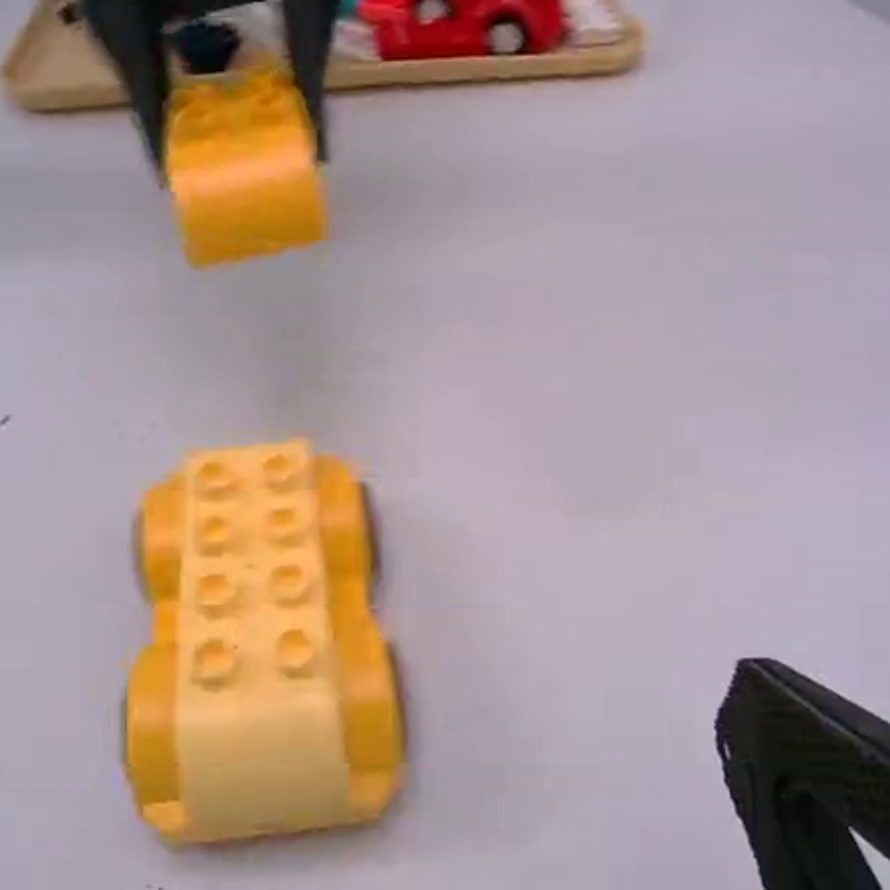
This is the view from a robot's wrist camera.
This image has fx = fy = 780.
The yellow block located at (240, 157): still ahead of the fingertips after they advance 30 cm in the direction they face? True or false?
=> False
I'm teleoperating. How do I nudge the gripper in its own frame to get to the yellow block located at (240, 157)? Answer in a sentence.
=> In the end effector's frame, the offset from the fingertips to the yellow block located at (240, 157) is 25 mm to the left, 51 mm up and 104 mm forward.
